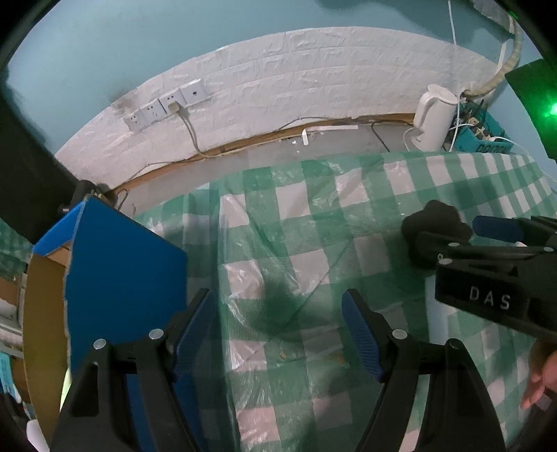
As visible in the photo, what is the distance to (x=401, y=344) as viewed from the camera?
6.3cm

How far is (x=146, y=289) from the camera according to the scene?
12.5cm

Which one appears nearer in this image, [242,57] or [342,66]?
[242,57]

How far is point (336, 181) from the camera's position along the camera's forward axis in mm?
195

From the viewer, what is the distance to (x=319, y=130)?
2.419 ft

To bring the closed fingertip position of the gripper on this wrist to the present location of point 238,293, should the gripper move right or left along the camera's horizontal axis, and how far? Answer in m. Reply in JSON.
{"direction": "left", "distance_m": 0.030}

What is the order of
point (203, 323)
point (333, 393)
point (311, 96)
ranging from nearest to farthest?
point (203, 323) → point (333, 393) → point (311, 96)

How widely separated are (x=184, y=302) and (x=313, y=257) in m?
0.12

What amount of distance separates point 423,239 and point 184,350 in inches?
6.03

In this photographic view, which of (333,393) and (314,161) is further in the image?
(314,161)

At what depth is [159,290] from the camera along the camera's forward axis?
140mm

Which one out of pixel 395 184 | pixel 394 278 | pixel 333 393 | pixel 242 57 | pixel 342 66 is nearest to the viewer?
pixel 333 393

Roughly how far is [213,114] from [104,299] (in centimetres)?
72.6

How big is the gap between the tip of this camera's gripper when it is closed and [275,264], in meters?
0.04

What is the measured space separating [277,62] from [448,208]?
2.085ft

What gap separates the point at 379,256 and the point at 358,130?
2.385 ft

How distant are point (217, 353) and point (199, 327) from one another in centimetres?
8.1

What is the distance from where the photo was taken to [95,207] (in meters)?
0.09

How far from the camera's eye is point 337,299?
161 mm

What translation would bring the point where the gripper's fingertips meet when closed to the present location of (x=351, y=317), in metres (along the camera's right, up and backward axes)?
(0.037, -0.006, 0.036)

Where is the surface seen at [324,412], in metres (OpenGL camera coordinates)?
(0.037, -0.139, -0.120)

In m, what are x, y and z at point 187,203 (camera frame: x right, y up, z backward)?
(-0.097, 0.034, -0.217)

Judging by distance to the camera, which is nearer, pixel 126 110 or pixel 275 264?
pixel 275 264

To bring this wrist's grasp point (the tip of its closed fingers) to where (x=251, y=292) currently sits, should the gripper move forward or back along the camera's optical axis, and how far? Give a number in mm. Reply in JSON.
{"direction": "forward", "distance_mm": 32}

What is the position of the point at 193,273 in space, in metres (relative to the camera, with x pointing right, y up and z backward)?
(-0.076, -0.036, -0.182)

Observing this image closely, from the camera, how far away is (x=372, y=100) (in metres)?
0.63

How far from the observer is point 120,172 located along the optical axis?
76.4 cm
